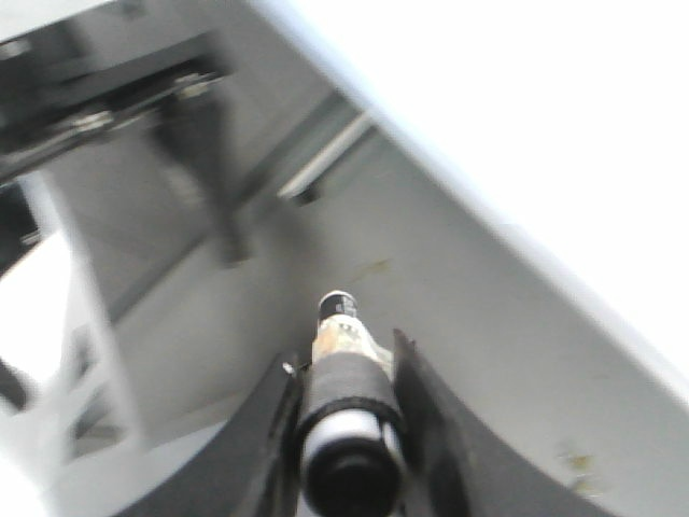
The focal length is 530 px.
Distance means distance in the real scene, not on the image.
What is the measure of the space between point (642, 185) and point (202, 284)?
3.443ft

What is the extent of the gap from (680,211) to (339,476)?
0.283m

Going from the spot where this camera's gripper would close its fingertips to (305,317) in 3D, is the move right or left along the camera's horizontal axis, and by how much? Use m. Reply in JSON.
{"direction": "left", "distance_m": 0.078}

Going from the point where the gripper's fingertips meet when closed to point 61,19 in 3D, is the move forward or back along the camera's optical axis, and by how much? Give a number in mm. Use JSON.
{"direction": "forward", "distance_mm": 62}

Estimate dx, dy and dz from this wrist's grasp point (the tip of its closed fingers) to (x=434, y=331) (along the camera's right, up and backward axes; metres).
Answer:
(0.175, -0.130, -0.893)

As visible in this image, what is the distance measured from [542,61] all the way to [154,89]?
0.719 ft

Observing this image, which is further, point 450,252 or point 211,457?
point 450,252

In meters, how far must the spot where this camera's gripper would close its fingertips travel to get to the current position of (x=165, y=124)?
0.159

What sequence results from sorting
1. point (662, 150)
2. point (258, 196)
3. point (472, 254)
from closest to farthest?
point (662, 150)
point (472, 254)
point (258, 196)

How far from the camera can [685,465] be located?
32.39 inches

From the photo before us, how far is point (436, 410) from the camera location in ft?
0.273

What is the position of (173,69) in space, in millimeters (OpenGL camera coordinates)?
(-67, 70, -212)

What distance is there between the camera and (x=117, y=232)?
3.497 ft

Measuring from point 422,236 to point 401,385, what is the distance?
0.981 metres

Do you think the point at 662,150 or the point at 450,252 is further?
the point at 450,252

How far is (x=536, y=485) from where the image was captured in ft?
0.216

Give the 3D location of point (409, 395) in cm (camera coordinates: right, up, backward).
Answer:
(1.2, -2.7, -9.7)

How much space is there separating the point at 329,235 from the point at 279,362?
104.0cm

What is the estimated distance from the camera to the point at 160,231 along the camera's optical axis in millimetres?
1144

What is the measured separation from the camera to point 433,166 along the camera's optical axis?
431 mm

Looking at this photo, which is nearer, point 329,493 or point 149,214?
point 329,493

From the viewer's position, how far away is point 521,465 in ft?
0.228

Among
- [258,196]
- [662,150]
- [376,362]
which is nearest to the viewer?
[376,362]

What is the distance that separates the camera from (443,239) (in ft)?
3.460

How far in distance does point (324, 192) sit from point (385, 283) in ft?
0.854

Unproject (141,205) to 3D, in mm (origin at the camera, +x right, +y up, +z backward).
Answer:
(-397, 81, -1060)

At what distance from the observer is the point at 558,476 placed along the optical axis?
87.9 centimetres
